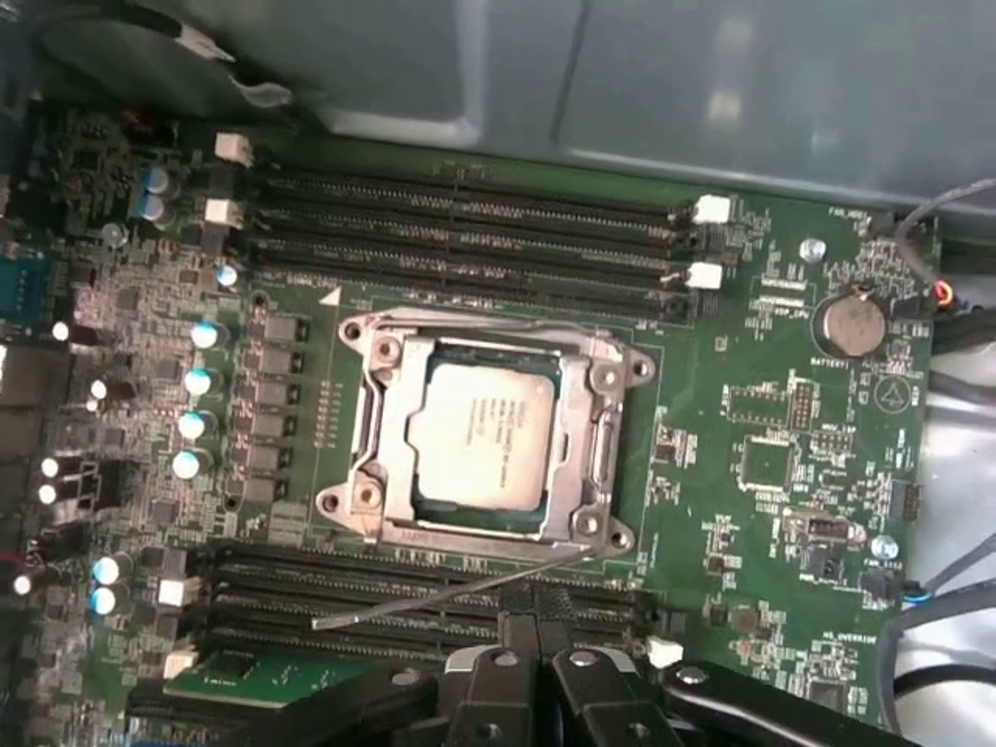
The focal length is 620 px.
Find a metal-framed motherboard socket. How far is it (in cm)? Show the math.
Location: (599, 452)
Endpoints: (356, 421), (617, 454)
Size in pixels = sqrt((617 - 356)^2 + (454 - 421)^2) = 263 px
True size: about 8.5 cm
Depth = focal length * true size / size in pixels = 620 * 8.5 / 263 = 20.0 cm
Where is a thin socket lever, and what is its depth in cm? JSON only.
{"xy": [453, 592], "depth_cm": 19.9}
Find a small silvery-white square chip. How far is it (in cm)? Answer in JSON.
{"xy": [480, 428], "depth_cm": 19.5}
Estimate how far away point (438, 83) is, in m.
0.172
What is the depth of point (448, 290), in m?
0.202
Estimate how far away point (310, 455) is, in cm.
20.2
